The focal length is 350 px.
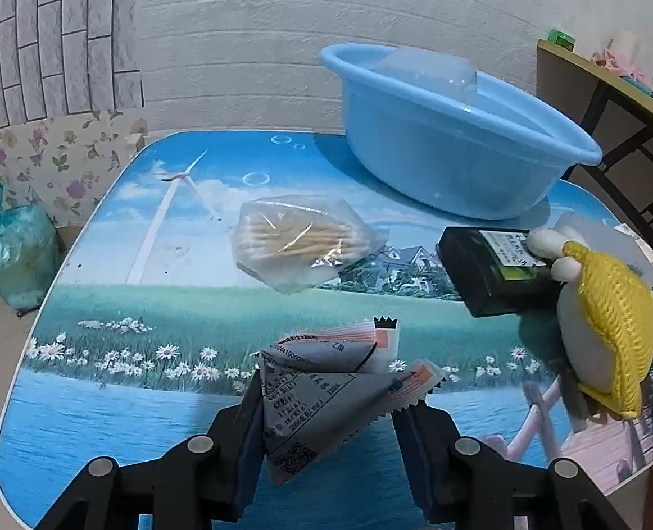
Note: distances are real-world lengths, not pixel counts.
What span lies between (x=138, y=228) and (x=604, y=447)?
1.050ft

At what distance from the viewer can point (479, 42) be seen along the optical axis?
1.988 ft

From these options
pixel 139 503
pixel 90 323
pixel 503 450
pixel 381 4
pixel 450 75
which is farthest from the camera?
pixel 381 4

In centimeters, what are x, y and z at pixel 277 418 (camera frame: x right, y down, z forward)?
(-1.5, 4.6, 9.5)

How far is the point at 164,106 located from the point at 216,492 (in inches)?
31.84

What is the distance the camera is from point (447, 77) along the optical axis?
0.183m

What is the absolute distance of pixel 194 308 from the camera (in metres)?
0.166

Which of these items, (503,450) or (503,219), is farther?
(503,219)

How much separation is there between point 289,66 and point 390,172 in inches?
21.39

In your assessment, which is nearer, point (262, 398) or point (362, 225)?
point (262, 398)

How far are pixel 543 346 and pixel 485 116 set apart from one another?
5.43 inches

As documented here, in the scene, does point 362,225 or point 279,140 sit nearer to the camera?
point 362,225

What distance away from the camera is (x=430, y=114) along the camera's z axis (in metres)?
0.186

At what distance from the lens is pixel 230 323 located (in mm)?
163

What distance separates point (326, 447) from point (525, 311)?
16.2cm

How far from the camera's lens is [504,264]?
186 mm

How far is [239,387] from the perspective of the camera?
13.9 centimetres

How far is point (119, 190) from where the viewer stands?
23.7cm

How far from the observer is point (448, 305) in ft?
0.617

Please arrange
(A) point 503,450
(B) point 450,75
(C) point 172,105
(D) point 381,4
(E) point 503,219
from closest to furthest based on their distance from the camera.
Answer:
1. (A) point 503,450
2. (B) point 450,75
3. (E) point 503,219
4. (D) point 381,4
5. (C) point 172,105

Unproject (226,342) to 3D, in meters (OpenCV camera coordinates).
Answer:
(-0.047, 0.036, 0.154)

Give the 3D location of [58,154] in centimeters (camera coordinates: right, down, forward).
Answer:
(-71.1, -31.1, 68.0)

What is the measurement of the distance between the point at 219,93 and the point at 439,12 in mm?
507
